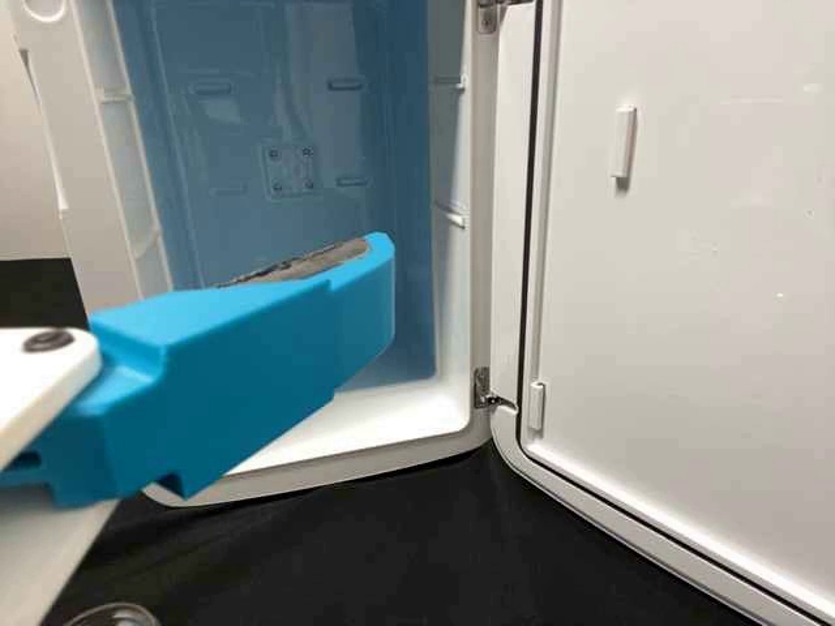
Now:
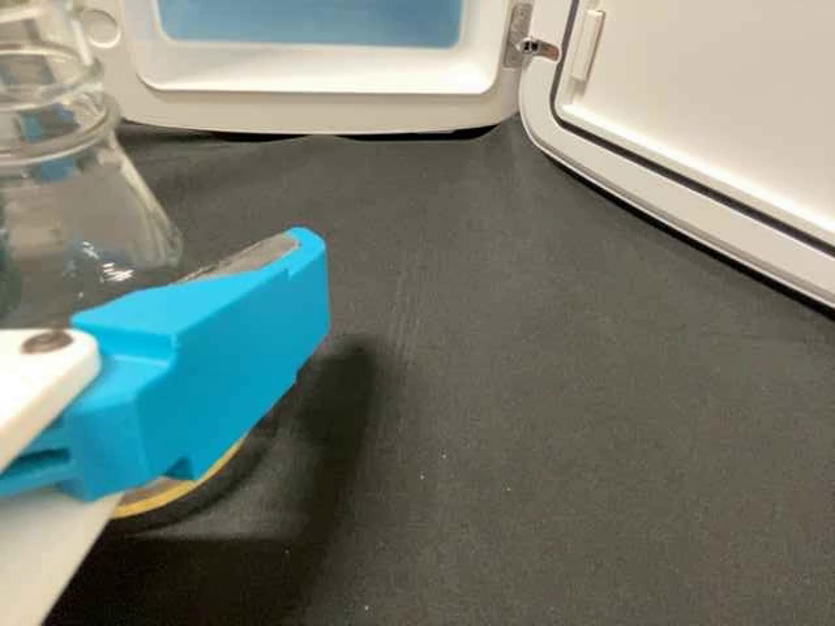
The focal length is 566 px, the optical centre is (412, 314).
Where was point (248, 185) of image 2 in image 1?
[273, 563]
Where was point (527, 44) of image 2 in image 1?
[490, 399]
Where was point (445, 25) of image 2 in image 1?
[423, 359]
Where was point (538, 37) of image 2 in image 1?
[497, 393]
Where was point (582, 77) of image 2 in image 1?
[538, 428]
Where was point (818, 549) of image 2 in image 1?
out of view
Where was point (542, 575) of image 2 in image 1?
out of view
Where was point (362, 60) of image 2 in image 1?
[358, 405]
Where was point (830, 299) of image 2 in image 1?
out of view
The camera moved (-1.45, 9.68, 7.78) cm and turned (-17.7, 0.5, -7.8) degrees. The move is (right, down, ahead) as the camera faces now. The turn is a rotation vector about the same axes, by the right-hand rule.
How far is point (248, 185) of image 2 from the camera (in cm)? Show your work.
In image 1: (273, 563)
Lens distortion: small
With the camera's turn undone = (273, 563) rotated by (17.7, -0.5, 7.8) degrees = (260, 355)
Shift in y = 355 - 185 = 170 px
Pixels from centre = 355 - 314 = 41 px
Depth = (focal length · move down - pixels from centre · move ahead) / shift = (566 · 9.68 - 41 · 7.78) / 170 = (5478.88 - 318.98) / 170 = 5159.9 / 170 = 30.4 cm
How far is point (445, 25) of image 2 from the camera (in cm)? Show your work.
In image 1: (423, 359)
Lens distortion: small
With the camera's turn undone = (423, 359) rotated by (17.7, -0.5, 7.8) degrees = (424, 183)
Shift in y = 183 - 25 = 158 px
Pixels from centre = 183 - 314 = -131 px
Depth = (focal length · move down - pixels from centre · move ahead) / shift = (566 · 9.68 - (-131) · 7.78) / 158 = (5478.88 - (-1019.18)) / 158 = 6498.06 / 158 = 41.1 cm
